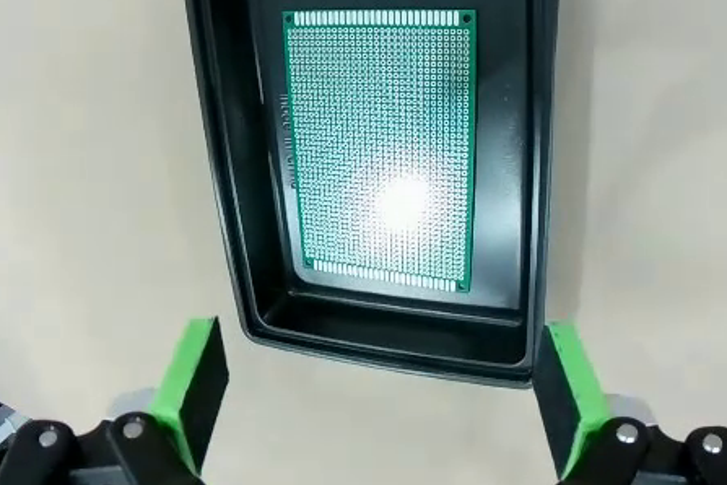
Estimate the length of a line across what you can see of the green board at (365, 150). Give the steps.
Real span ≈ 7.9 cm
Edge pixels: (293, 150), (474, 150)
Span in pixels = 474 - 293 = 181 px
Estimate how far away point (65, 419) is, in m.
0.433
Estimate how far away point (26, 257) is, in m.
0.365
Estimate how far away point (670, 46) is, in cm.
18.8
